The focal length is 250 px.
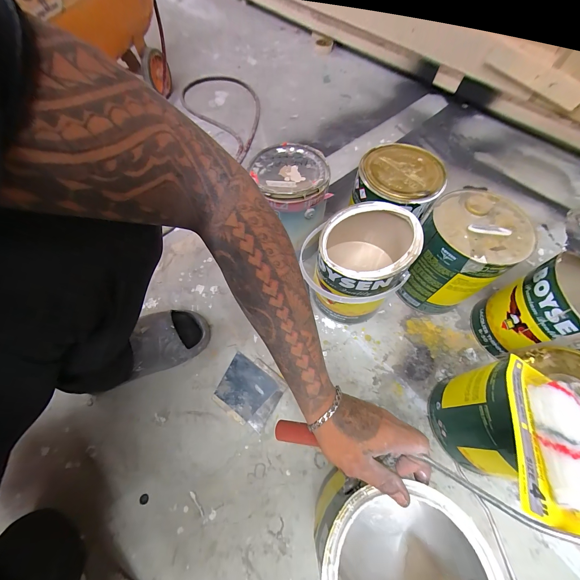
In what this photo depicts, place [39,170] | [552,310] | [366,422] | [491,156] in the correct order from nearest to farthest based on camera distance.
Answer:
[39,170] < [366,422] < [552,310] < [491,156]

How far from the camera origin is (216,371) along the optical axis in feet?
1.684

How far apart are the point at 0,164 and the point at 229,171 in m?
0.119

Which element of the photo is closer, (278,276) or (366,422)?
(278,276)

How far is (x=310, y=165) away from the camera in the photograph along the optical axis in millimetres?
500

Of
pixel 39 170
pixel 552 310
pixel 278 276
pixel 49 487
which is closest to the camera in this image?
pixel 39 170

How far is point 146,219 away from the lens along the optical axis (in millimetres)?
169

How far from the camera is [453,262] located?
0.424 metres

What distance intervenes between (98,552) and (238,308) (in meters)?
0.440

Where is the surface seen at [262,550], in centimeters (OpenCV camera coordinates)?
(-4.4, 40.6, 39.3)

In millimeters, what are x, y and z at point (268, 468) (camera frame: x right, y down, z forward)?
(-38, 313, 444)

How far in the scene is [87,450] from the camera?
452mm

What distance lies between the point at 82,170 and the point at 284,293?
0.155m

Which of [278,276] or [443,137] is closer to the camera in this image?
[278,276]

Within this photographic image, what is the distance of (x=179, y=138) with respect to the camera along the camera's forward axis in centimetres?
16.7

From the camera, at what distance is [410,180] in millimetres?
469

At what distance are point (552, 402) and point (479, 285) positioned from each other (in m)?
0.263

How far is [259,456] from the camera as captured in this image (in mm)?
452

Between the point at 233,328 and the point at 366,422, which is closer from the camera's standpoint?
the point at 366,422

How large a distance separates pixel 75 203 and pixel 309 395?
24.0cm

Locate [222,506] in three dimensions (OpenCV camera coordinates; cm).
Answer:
(-11.2, 35.8, 41.9)

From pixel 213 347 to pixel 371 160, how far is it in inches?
19.52

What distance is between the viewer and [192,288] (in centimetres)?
60.0
